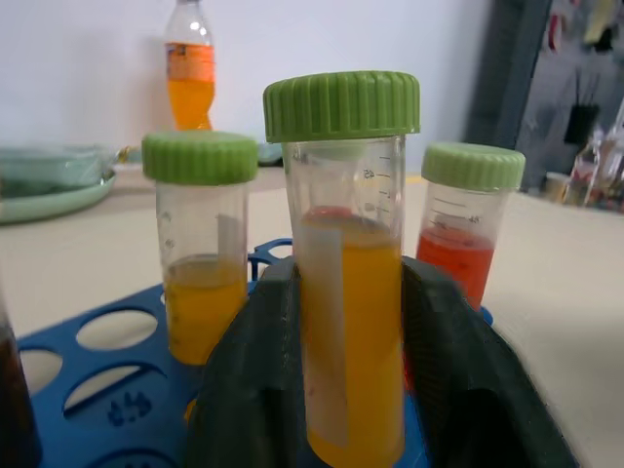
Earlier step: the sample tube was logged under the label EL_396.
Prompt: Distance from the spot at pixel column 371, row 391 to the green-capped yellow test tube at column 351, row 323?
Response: Approximately 1.9 cm.

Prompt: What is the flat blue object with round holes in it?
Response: It is a rack for holding tubes.

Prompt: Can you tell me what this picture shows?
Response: Green-capped tubes of orange and red liquid are at a blue rack on a table, with one tube between dark gripper fingers and a bottle in the background.

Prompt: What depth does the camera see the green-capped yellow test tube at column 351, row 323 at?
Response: Approximately 8.7 cm.

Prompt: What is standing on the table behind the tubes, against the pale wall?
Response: A bottle of orange liquid

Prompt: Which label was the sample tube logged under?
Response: EL_396

